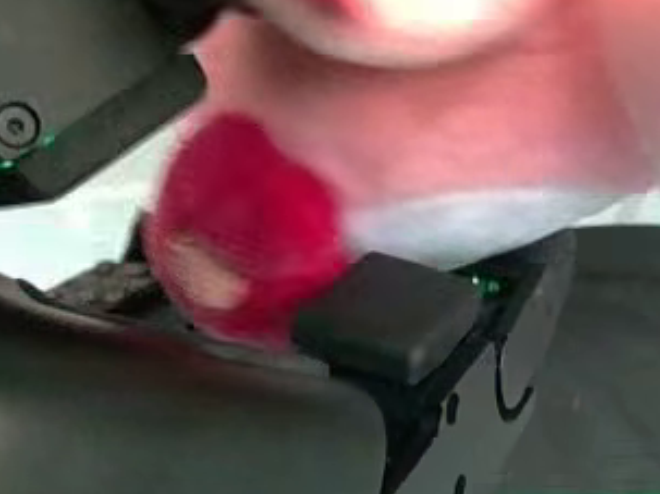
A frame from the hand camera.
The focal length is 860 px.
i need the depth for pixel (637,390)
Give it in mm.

721 millimetres

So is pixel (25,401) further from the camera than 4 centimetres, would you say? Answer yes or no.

yes

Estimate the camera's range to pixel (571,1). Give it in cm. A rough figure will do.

9 centimetres

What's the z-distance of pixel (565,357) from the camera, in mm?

729 millimetres

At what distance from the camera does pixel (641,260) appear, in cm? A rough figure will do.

76 centimetres

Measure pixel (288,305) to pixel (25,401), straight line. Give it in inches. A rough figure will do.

2 inches

